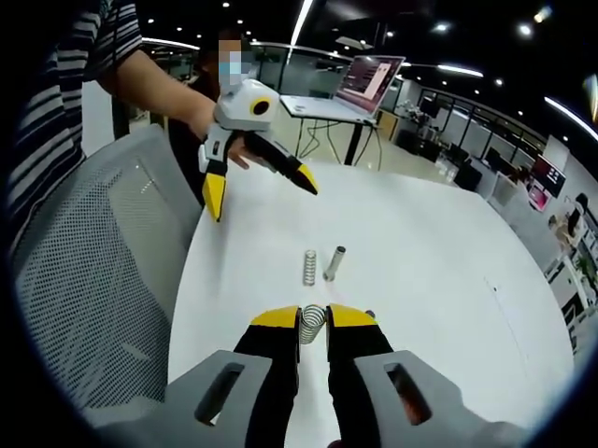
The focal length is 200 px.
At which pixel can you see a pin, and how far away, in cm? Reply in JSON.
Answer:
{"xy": [334, 262], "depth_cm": 23.4}

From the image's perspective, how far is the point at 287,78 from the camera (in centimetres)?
412.2

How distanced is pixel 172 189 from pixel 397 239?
1.333 feet

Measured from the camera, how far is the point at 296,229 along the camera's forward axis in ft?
1.07

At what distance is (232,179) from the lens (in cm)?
41.1

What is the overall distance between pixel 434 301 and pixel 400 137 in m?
5.18

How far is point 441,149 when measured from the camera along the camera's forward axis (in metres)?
4.04

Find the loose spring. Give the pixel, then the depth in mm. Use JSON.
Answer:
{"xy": [308, 267], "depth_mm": 262}

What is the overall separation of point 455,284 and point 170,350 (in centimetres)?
44.8

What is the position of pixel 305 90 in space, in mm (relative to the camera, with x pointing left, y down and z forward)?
(28, -3407, 4320)

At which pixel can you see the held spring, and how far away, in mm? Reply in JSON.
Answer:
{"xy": [312, 323], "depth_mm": 115}

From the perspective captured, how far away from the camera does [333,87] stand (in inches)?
169.38

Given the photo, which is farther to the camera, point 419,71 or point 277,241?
point 419,71

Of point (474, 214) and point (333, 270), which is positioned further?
point (474, 214)

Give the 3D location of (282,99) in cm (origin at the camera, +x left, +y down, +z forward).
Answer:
(8.4, -43.9, 61.1)

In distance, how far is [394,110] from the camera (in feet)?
14.22

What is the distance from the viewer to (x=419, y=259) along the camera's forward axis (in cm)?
31.7

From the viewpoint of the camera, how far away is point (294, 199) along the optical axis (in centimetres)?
39.2

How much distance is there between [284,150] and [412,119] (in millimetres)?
5238

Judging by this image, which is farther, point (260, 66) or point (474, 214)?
point (260, 66)
